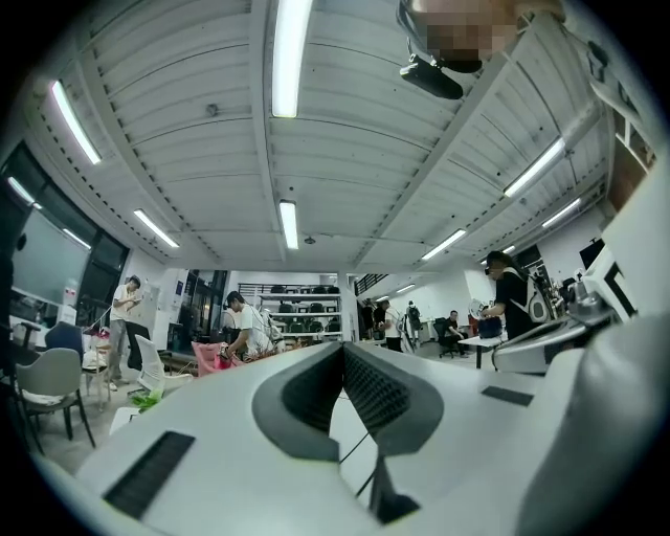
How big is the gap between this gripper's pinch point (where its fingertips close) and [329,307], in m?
3.558

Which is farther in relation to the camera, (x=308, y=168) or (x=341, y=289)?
(x=341, y=289)

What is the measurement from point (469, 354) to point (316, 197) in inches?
192.79

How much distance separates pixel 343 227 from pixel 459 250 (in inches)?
139.16

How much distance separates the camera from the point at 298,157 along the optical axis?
1589mm

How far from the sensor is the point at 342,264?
4374 millimetres

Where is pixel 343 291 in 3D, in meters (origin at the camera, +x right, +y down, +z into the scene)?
(0.138, 0.658, 4.014)

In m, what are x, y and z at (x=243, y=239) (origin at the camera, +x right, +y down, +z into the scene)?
(-1.976, -0.557, 2.978)

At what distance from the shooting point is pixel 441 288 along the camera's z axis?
15.178 feet

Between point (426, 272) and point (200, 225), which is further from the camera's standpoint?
point (426, 272)

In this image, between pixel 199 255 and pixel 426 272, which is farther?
pixel 426 272

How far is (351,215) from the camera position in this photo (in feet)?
8.582

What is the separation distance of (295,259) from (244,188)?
90.60 inches

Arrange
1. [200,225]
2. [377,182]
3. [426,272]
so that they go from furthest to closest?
[426,272]
[200,225]
[377,182]

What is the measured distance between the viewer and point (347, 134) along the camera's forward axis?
137.6 centimetres

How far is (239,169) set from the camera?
158.9cm

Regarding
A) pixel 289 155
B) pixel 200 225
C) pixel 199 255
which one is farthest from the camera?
pixel 199 255

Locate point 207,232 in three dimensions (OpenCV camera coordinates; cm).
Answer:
(-260.5, -66.0, 259.6)

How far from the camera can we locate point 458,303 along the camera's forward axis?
13.313 feet

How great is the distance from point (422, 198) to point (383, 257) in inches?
81.53

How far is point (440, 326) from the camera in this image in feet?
12.333

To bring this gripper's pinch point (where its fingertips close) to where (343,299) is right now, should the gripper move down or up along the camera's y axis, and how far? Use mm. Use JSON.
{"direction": "down", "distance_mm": 798}

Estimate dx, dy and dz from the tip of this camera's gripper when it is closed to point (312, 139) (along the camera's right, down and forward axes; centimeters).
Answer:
(-28.4, -139.5, 129.6)

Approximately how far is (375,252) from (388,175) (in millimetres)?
2213

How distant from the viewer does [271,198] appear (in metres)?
1.850

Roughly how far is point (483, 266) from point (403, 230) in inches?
144.96

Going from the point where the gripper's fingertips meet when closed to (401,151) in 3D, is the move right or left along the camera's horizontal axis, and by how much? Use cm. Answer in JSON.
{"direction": "right", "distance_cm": 73.2}
